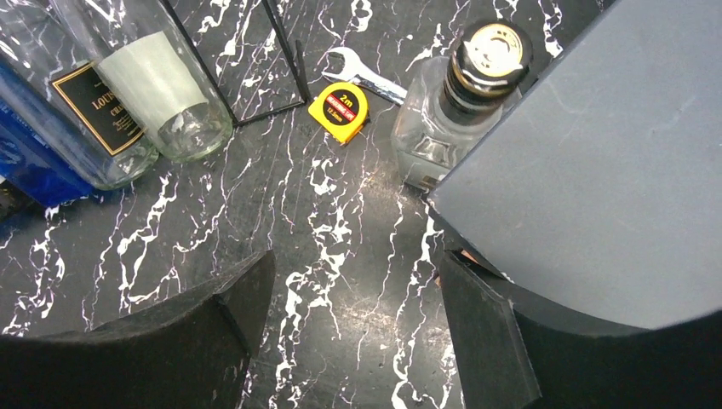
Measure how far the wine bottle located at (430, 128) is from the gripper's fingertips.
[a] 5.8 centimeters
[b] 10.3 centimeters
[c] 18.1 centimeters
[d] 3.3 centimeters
b
